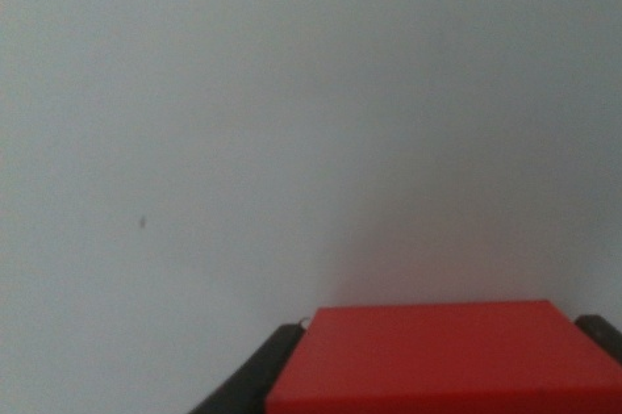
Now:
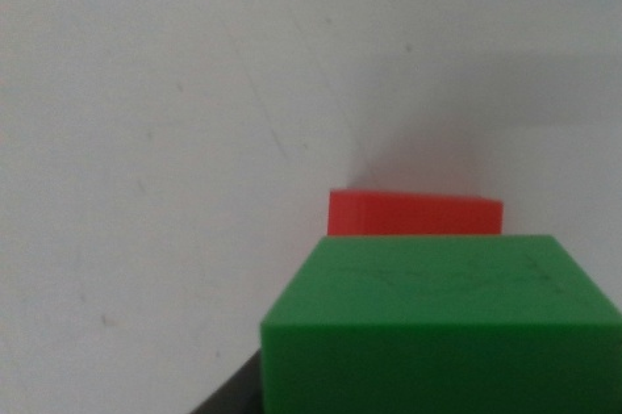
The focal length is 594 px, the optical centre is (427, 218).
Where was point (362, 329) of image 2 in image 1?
moved
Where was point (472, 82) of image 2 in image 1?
out of view
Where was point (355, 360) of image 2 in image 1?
moved
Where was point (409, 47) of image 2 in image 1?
out of view
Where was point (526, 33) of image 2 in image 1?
out of view
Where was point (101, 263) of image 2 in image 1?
out of view
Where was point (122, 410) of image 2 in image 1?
out of view
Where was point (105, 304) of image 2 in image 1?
out of view
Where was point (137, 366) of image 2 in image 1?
out of view
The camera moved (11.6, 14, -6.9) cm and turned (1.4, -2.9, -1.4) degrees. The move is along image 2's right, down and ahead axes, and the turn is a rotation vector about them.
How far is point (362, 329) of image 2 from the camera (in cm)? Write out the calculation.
Match in image 1: it moved, so can't triangulate
Depth by eye ≈ 8.8 cm
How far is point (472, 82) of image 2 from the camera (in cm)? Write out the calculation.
Match in image 1: out of view, so can't triangulate
Depth by eye ≈ 21.2 cm
